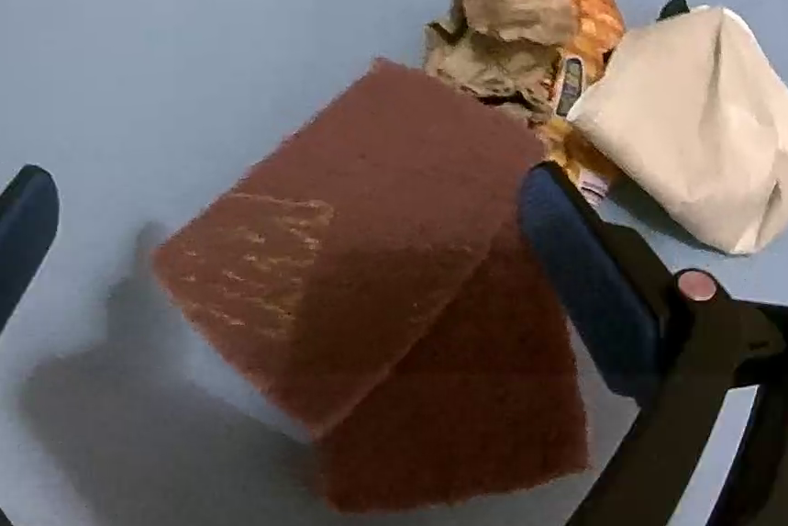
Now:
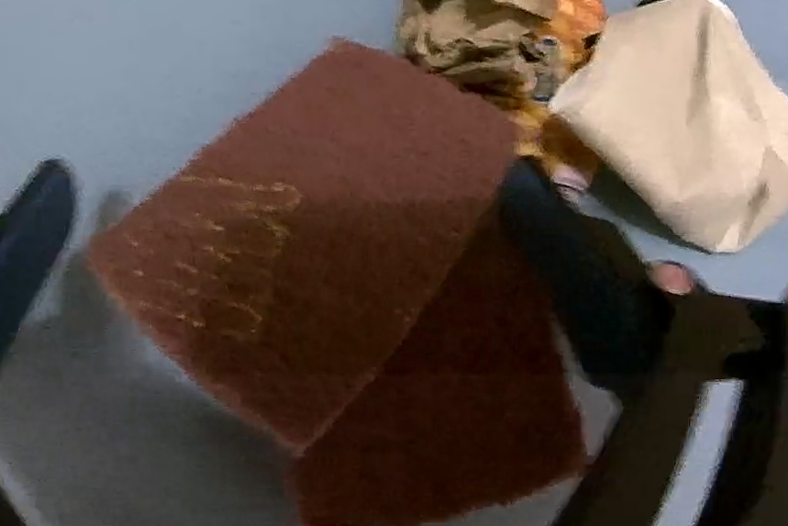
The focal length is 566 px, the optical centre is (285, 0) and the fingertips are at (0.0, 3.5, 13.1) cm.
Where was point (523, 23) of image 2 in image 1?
[535, 53]
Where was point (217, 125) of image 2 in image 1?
[267, 145]
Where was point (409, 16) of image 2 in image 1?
[434, 48]
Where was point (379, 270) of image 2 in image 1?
[399, 276]
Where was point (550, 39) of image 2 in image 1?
[574, 57]
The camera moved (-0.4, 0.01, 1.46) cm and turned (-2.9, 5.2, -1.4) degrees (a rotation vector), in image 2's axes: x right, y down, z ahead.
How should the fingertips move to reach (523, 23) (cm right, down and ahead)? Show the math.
Same point in image 1: (535, 53)
Lens distortion: too large to triangulate
Depth by eye ≈ 14.3 cm
Right of the camera ≈ 6.4 cm
Down from the camera ≈ 0.6 cm
Offset = (right, down, depth) − fingertips = (6.4, 0.6, 14.3) − (0.0, 3.5, 13.1) = (6.4, -2.9, 1.2) cm
If I closed now, would that point be between the fingertips? no
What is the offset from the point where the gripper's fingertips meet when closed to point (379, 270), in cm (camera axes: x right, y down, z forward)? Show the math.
Same point in image 1: (399, 276)
Lens distortion: too large to triangulate
Depth by eye ≈ 9.6 cm
Right of the camera ≈ 1.7 cm
Down from the camera ≈ 5.0 cm
Offset = (right, down, depth) − fingertips = (1.7, 5.0, 9.6) − (0.0, 3.5, 13.1) = (1.7, 1.5, -3.5) cm
If I closed now, would that point be between the fingertips? maybe
